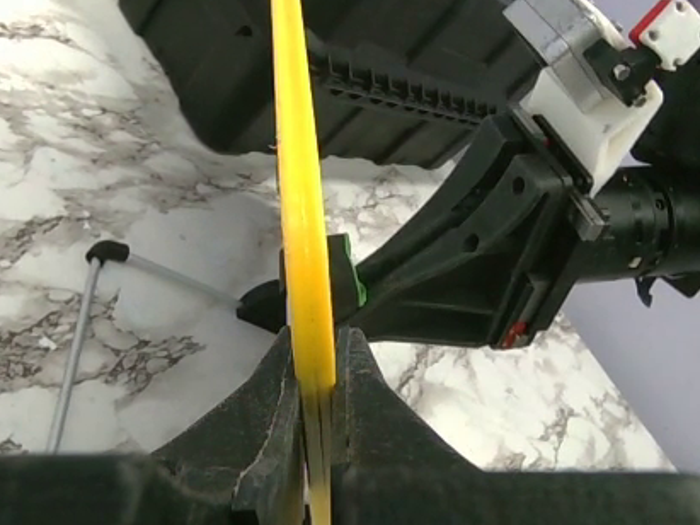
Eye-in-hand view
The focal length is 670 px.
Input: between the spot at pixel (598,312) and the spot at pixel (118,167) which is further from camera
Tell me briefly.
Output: It's the spot at pixel (598,312).
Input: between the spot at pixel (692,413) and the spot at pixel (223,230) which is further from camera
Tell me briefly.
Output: It's the spot at pixel (692,413).
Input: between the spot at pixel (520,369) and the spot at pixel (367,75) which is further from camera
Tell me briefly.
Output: It's the spot at pixel (520,369).
